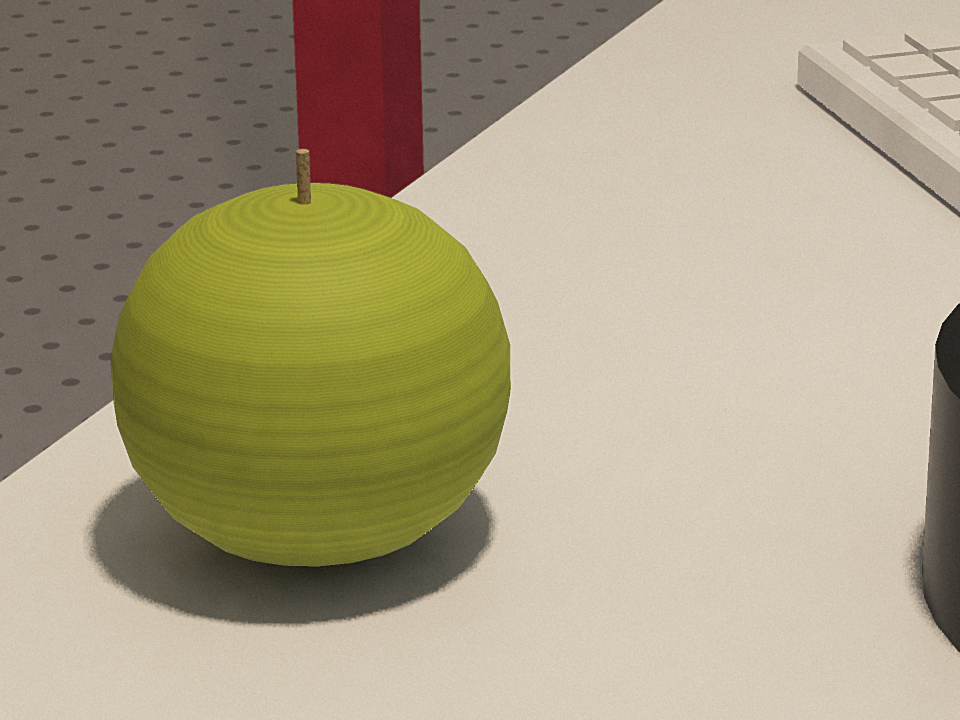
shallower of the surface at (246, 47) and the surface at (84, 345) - The surface at (84, 345).
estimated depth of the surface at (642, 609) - 20 in.
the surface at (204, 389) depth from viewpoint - 20 in.
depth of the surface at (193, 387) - 20 in.
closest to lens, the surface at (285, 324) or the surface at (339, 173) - The surface at (285, 324).
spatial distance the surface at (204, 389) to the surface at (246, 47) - 111 in.
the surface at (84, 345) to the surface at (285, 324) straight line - 80 in.
